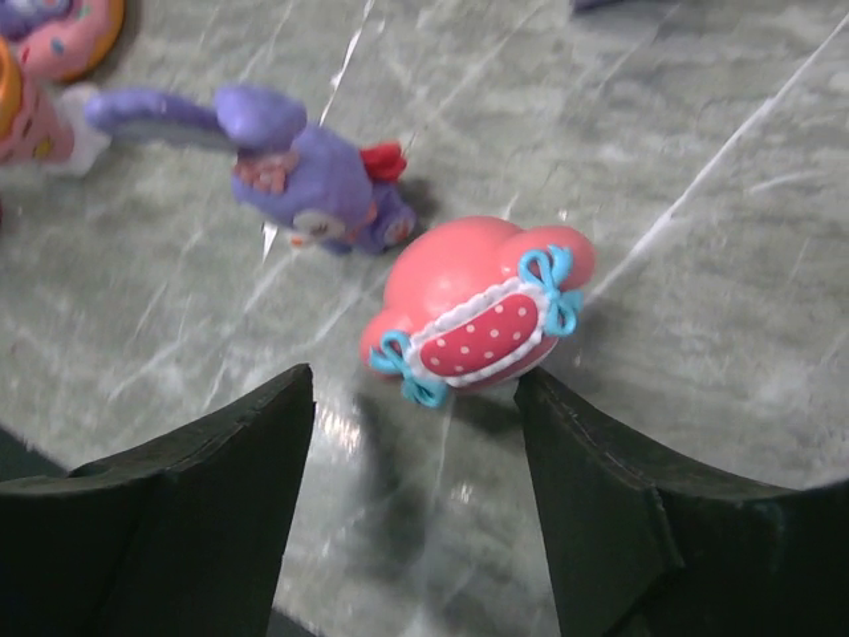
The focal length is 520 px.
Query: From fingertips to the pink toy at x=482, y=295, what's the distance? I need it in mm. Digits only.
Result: 49
